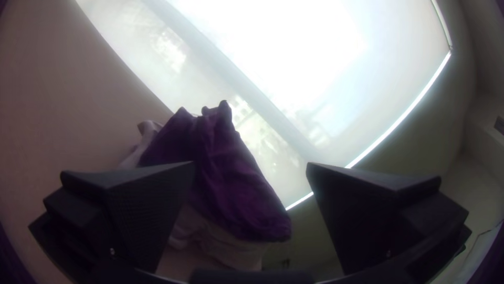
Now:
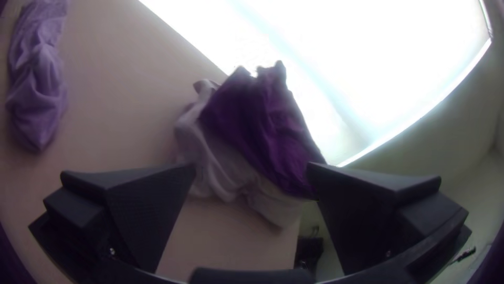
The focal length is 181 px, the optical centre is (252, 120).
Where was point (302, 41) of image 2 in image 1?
[253, 78]
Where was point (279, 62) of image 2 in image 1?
[223, 103]
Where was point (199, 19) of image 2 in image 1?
[153, 56]
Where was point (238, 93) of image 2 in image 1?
[178, 137]
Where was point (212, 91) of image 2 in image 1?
[154, 133]
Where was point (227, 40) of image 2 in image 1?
[179, 78]
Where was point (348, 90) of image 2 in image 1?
[302, 125]
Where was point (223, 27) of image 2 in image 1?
[175, 64]
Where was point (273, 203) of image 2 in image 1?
[228, 249]
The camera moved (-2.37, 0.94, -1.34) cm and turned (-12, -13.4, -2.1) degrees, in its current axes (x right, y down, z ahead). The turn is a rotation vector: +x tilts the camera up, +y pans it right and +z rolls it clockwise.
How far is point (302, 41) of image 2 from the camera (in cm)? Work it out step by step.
In image 1: (253, 78)
Lens distortion: too large to triangulate
Depth ≈ 56.8 cm
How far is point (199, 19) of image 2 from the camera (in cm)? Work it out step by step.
In image 1: (153, 56)
Lens distortion: too large to triangulate
Depth ≈ 59.1 cm
